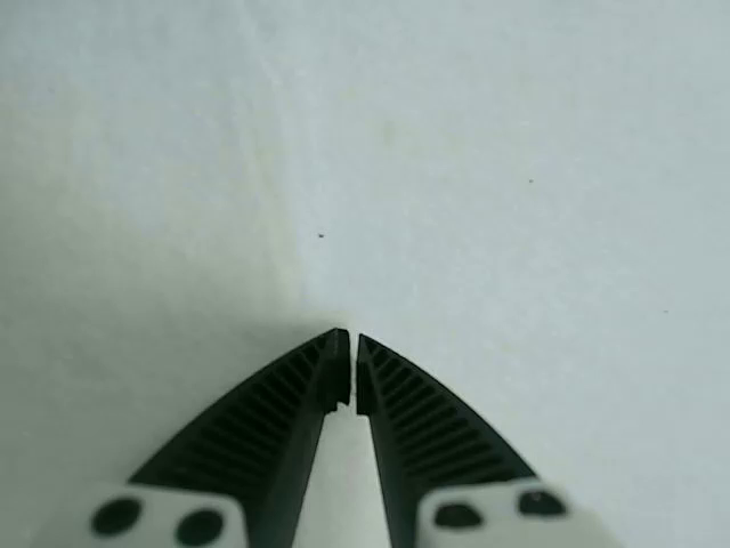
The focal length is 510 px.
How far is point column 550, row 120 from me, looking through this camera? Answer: Approximately 13.9 cm.
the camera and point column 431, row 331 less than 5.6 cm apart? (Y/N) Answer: N.
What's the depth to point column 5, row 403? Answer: Approximately 11.2 cm.
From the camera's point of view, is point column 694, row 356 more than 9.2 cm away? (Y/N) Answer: Y.
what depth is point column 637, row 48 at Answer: Approximately 14.4 cm.
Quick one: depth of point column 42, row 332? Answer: Approximately 11.3 cm.
